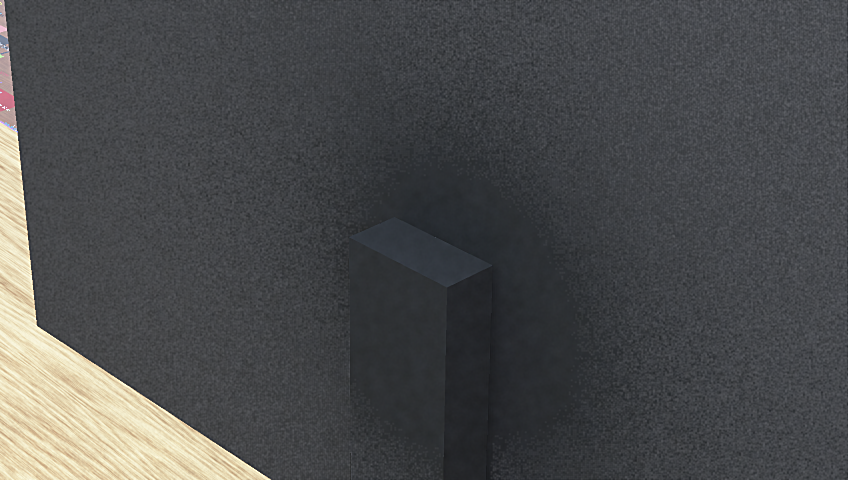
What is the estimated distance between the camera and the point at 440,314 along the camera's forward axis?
2.378ft

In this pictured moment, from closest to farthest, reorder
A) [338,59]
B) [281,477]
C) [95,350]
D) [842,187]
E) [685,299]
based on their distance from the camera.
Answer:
1. [842,187]
2. [685,299]
3. [338,59]
4. [281,477]
5. [95,350]

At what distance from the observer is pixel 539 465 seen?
754 millimetres

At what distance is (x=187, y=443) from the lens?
3.651 feet

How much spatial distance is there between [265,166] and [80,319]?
0.697 ft

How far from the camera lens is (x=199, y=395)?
36.48 inches

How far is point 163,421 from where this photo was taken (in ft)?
3.717

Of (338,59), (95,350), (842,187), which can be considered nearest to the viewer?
(842,187)

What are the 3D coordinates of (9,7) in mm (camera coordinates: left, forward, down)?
(205, 935, -115)

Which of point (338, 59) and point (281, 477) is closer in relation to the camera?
point (338, 59)

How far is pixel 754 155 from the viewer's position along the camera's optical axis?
62.0 centimetres

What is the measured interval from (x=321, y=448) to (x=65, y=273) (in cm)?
20.0

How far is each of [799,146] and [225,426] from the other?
1.309ft

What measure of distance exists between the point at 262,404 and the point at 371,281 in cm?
16.1

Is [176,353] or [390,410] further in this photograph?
[176,353]

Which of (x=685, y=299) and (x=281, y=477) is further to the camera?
(x=281, y=477)

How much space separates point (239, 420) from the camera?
0.907 meters

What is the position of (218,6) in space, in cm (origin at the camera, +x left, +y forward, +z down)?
(8.8, 80.8, -10.0)

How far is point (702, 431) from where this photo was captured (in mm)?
681

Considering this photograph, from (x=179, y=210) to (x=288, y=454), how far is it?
0.410 feet

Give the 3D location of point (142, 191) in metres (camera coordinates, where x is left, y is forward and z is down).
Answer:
(0.134, 0.902, -0.023)

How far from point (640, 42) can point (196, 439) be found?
0.551 m

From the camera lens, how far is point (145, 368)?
956 millimetres
